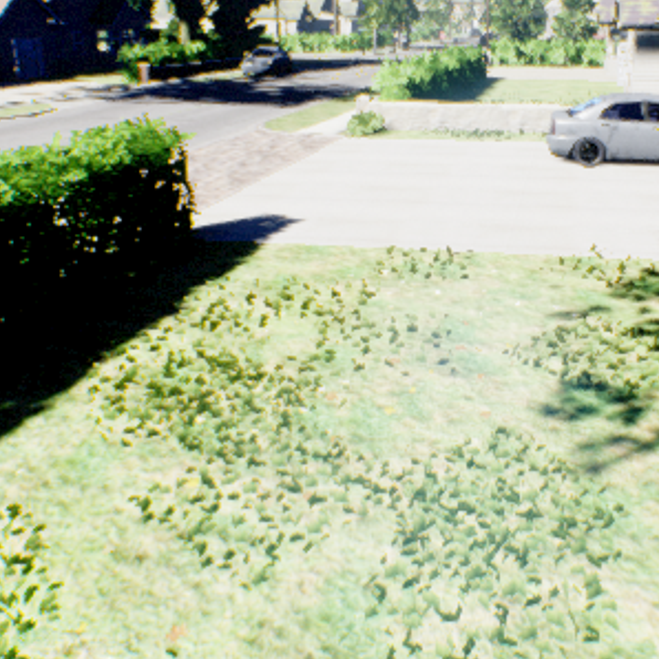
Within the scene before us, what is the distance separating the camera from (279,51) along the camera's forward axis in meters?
43.5

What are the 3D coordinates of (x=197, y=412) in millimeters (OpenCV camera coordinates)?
(-1067, 657, 6751)

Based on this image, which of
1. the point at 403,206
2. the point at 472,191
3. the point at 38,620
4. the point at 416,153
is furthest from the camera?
the point at 416,153

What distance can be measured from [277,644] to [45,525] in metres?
2.04

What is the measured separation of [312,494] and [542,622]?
6.16ft

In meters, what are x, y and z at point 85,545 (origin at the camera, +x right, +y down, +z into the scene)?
(-1.52, 1.35, 5.39)

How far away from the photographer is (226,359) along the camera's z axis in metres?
7.61

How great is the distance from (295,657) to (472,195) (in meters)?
10.5

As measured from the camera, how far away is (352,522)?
206 inches

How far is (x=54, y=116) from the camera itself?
27037mm

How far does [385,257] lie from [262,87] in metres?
28.5

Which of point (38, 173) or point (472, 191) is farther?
point (472, 191)

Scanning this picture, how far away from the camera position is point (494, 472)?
5531 mm

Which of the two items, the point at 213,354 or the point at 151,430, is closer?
the point at 151,430

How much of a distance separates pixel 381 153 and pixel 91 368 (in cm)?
1177

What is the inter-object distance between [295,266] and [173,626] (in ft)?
20.4

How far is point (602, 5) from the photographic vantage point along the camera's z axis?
3999 cm

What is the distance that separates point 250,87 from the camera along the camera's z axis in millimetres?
36045

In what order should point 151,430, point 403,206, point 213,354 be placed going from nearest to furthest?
point 151,430 < point 213,354 < point 403,206

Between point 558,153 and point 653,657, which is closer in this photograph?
point 653,657

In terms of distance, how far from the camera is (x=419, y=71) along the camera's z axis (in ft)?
72.3

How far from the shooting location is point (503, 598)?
443 centimetres

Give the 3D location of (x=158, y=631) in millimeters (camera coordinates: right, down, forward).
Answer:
(-894, 1653, 4615)
